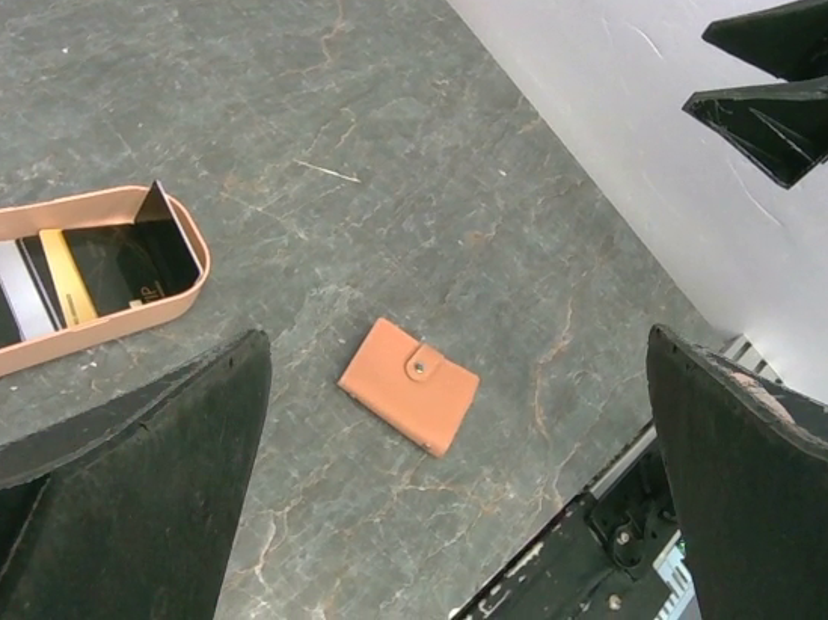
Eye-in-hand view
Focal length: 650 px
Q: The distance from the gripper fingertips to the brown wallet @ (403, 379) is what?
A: around 406 mm
